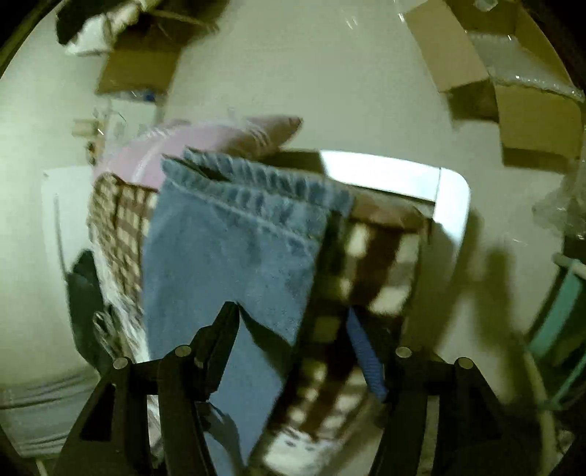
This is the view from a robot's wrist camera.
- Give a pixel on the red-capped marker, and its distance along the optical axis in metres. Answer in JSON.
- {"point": null, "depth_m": null}
